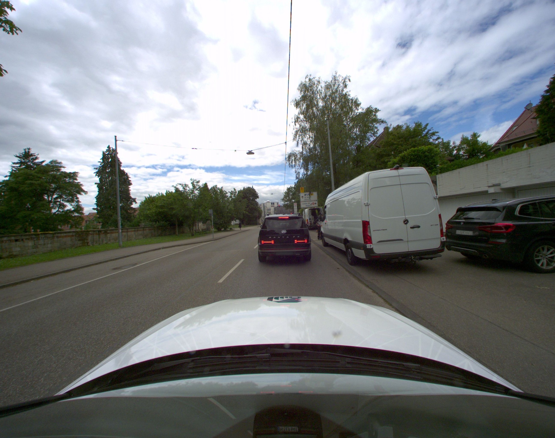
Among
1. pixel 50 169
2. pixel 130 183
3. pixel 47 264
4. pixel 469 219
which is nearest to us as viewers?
pixel 469 219

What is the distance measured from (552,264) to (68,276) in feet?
45.6

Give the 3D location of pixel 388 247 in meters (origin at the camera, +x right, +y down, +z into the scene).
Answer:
(2.59, 0.70, 5.04)

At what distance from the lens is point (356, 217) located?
564 centimetres

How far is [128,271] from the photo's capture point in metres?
7.54

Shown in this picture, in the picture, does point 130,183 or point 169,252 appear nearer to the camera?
point 169,252

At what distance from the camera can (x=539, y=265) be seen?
451 cm

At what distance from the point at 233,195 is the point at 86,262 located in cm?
2792

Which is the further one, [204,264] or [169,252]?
[169,252]

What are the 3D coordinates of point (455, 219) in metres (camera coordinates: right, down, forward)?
(4.73, 0.04, 5.65)

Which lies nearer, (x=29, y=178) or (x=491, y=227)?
(x=491, y=227)

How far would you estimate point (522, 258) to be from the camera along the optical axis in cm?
451

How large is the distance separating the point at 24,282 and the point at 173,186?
17.1 m

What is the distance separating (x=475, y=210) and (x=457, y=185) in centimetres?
729

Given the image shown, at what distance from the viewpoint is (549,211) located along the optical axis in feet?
15.0

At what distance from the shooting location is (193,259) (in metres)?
8.83

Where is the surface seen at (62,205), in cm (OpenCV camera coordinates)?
(-4589, -247, 4353)

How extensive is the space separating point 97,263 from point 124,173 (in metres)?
49.4

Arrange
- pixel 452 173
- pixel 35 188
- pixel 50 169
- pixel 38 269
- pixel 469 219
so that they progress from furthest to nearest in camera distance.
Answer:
pixel 50 169, pixel 35 188, pixel 452 173, pixel 38 269, pixel 469 219

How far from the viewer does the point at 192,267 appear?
713 centimetres

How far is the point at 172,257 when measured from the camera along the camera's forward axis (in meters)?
10.1

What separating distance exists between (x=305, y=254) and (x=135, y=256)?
32.2 ft

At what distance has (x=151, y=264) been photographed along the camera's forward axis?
28.9ft
